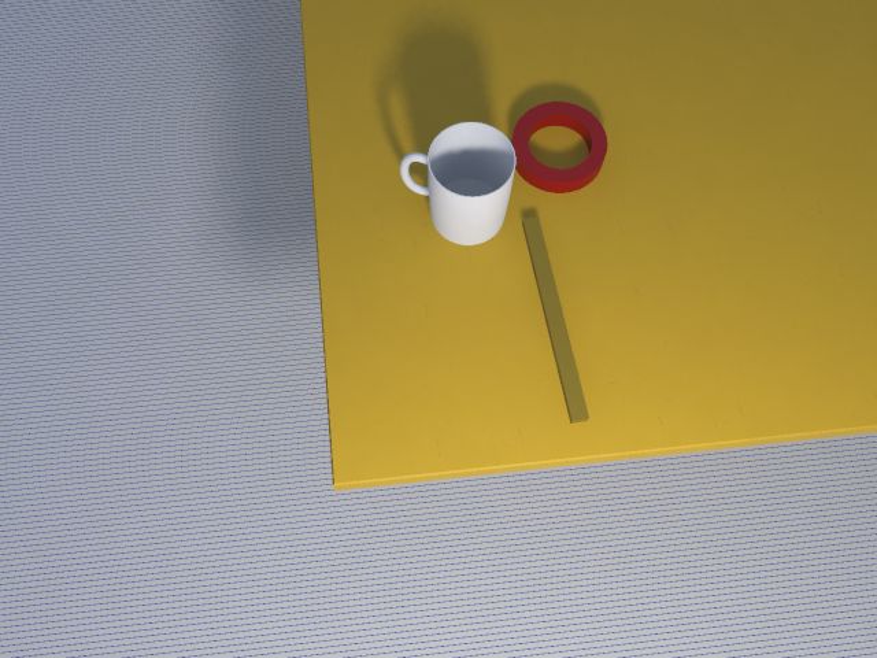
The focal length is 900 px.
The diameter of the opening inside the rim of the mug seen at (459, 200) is 9 cm.
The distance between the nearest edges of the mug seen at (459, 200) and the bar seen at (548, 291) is 2 cm.
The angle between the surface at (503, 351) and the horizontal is 0°.
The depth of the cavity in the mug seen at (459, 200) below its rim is 11 cm.
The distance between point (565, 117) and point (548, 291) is 23 cm.
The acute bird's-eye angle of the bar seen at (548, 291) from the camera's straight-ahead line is 11°.
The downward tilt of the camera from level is 68°.
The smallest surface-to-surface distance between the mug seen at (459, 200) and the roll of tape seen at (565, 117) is 4 cm.
